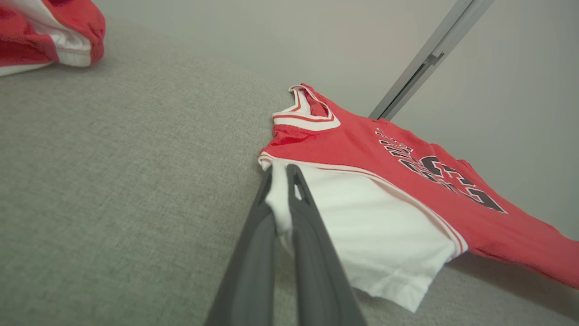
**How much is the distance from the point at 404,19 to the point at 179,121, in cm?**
58.3 cm or so.

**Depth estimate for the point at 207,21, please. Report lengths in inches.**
I'd say 22.7 in.

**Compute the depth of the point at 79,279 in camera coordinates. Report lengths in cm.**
It's about 9.3 cm away.

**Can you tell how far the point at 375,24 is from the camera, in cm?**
Its depth is about 53.3 cm.

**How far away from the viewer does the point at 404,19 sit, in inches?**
The camera is 20.5 in from the point at 404,19.

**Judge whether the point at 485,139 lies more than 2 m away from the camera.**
no

